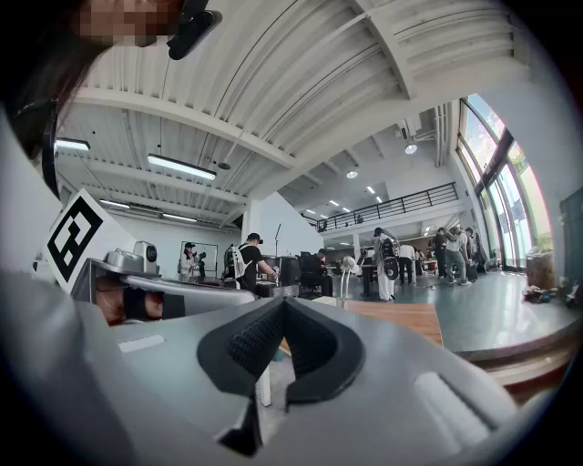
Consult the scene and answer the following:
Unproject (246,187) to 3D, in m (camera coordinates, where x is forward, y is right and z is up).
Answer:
(3.297, -1.069, 1.063)

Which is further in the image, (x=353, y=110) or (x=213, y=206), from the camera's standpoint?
(x=213, y=206)

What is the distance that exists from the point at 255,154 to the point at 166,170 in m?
2.124

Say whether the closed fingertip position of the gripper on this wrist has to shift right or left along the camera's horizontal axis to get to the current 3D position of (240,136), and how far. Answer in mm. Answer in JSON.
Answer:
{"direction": "left", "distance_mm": 612}

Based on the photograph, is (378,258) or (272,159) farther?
(378,258)

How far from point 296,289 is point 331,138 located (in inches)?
86.89

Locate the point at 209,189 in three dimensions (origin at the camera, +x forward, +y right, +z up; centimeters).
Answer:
(311.9, -198.6, 101.9)

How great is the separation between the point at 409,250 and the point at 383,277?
1.963m

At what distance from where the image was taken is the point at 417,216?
4729 mm

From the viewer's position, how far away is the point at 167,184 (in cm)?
249.7

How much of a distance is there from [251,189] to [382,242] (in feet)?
10.756

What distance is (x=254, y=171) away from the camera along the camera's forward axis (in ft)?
8.754

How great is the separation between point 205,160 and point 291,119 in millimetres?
1745

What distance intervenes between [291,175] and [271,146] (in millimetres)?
611

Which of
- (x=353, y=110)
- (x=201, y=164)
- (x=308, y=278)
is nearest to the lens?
(x=353, y=110)

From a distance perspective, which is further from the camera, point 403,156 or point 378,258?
point 403,156

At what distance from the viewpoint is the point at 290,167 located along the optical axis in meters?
2.242

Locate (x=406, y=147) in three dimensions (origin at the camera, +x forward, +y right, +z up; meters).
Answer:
(4.078, 4.774, 3.349)

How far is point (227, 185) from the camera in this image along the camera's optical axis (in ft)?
10.137

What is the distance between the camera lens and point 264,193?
122.61 inches

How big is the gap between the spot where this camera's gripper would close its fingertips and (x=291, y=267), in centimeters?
401.2

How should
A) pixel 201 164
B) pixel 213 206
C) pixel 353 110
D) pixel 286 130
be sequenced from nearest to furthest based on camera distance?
pixel 353 110, pixel 286 130, pixel 201 164, pixel 213 206

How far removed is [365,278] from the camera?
10.102 ft

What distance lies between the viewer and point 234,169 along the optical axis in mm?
2573

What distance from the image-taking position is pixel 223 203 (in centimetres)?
413.7

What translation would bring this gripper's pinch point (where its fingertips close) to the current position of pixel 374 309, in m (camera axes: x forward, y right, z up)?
(0.824, 0.710, -0.601)

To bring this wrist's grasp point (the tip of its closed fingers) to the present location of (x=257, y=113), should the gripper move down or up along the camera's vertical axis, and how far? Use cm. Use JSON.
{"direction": "up", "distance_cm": 152.7}
